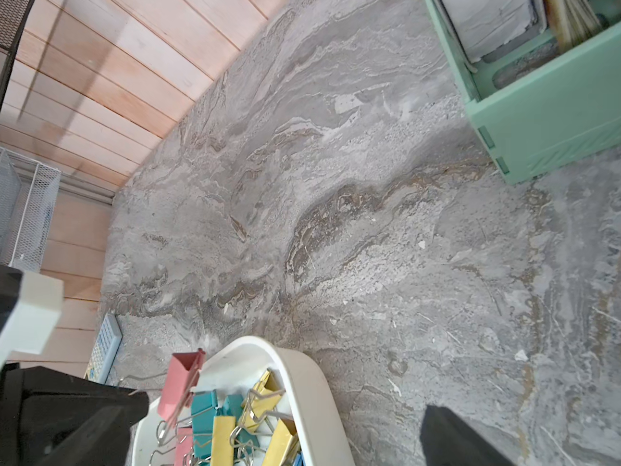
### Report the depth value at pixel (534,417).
19.2cm.

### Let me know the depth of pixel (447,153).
26.0cm.

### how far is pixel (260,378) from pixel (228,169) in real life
27.6cm.

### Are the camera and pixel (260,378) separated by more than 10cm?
Yes.

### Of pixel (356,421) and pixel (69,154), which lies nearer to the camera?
Pixel (356,421).

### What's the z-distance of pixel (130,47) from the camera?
53.6cm.

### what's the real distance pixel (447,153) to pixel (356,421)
20.5cm.

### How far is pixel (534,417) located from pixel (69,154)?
95.6cm.

